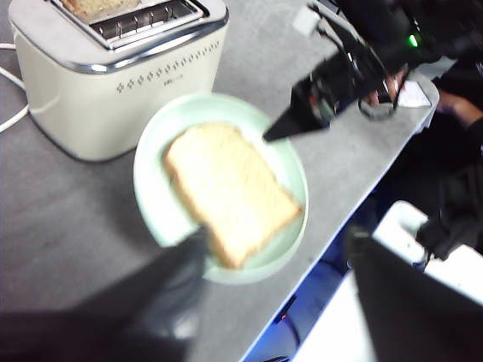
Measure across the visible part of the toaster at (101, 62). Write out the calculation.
Real span ≈ 25.5 cm
Edges: (23, 80), (225, 34)
Apparent span = √((225 − 23)² + (80 − 34)²) = 207 px
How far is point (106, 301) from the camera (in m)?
0.082
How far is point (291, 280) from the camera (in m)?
0.516
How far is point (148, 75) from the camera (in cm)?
45.5
